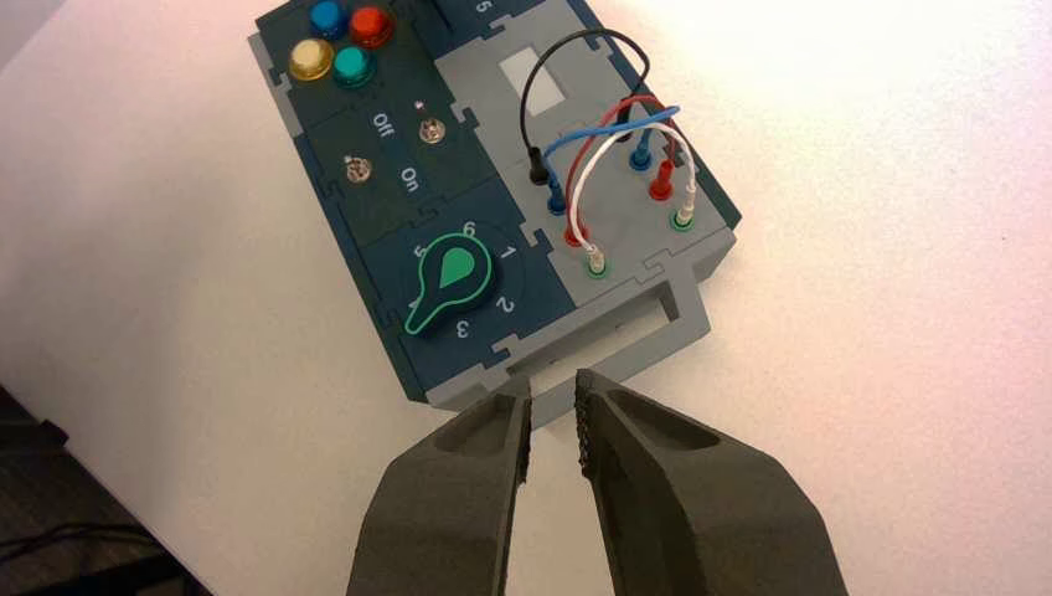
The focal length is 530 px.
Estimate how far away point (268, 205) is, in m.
0.45
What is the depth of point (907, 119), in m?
0.39
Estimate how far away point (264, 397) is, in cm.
40.5
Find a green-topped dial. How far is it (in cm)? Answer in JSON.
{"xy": [447, 287], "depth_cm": 29.4}
